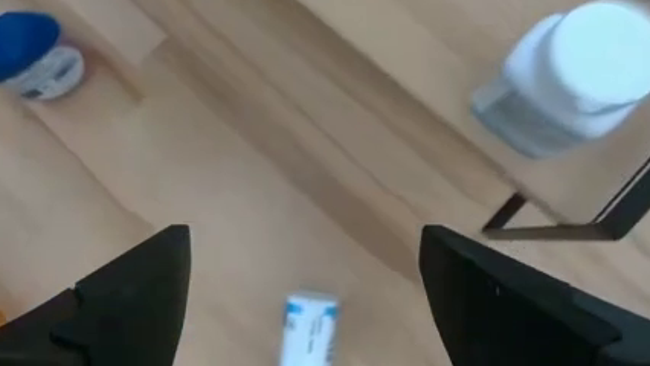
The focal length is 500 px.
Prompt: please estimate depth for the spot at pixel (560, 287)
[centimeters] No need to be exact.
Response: ~8 centimeters.

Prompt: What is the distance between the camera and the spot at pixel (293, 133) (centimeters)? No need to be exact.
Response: ~42 centimeters.

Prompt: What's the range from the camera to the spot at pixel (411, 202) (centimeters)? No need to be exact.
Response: ~41 centimeters.

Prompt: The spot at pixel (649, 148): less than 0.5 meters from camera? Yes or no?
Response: Yes.

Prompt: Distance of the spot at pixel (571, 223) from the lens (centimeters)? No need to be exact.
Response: ~26 centimeters.

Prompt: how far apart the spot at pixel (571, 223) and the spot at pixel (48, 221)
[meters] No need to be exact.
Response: ~0.39 meters.

